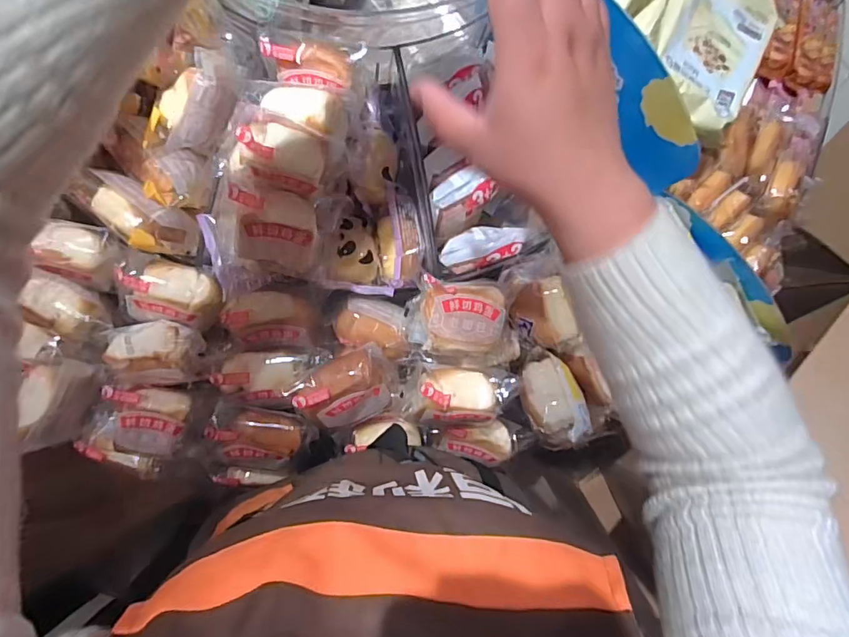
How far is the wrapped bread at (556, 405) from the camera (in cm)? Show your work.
Edge pixels: (538, 352), (583, 443)
True span ~ 11.6 cm
Span in the image = sqrt((583 - 538)**2 + (443 - 352)**2) = 102 px
Focal length ~ 500 px
Distance from the camera = focal length * true span / span in the image = 500 * 11.6 / 102 = 56.9 cm
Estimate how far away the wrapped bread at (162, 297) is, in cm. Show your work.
Edge pixels: (115, 280), (222, 304)
True span ~ 11.6 cm
Span in the image = sqrt((222 - 115)**2 + (304 - 280)**2) = 110 px
Distance from the camera = focal length * true span / span in the image = 500 * 11.6 / 110 = 52.7 cm
